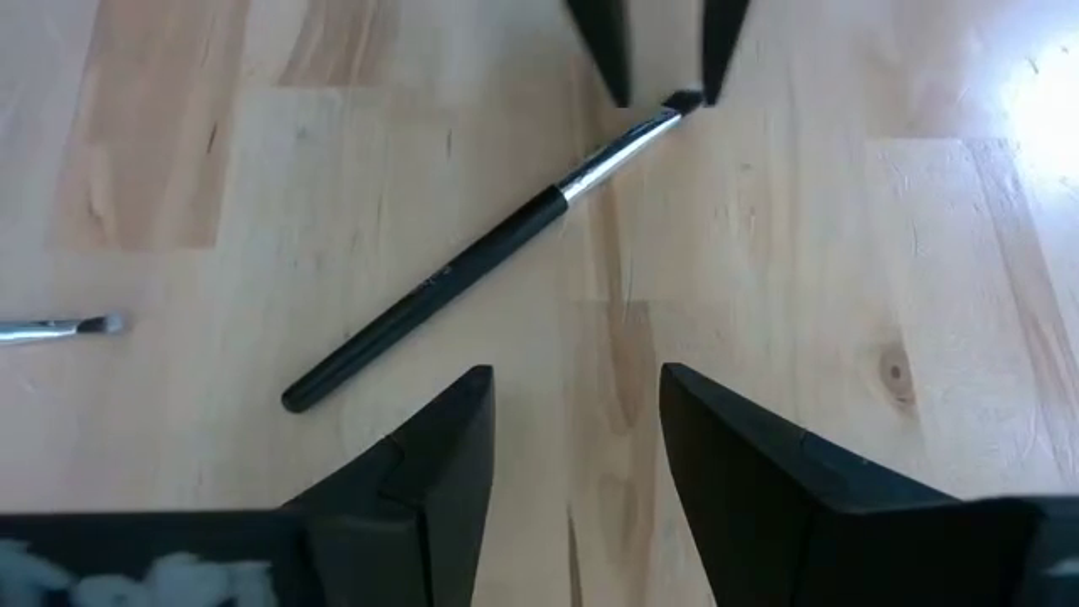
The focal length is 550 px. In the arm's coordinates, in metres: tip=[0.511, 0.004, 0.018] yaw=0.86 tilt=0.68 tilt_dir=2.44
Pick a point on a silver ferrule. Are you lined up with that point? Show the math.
Silver ferrule: pixel (609, 159)
Where the gripper would land if it went straight down: (580, 406)
Gap right in the picture ~ 0.009 m
Gap up in the picture ~ 0.066 m
Picture right, in the arm's axes = (cos(yaw), sin(yaw)) = (cos(0.86), sin(0.86)) = (0.652, 0.758)
Picture up, in the arm's axes = (-sin(yaw), cos(yaw)) = (-0.758, 0.652)
Move = gap right * picture right + gap up * picture up = 0.009 * (0.652, 0.758) + 0.066 * (-0.758, 0.652) = (-0.044, 0.050) m
Goal = tip + move = (0.511, 0.004) + (-0.044, 0.050) = (0.467, 0.054) m
Length of the move = sqrt((-0.044)**2 + 0.050**2) = 0.067 m
Lined up (within 0.02 m)? 0.067 >= 0.02, so no
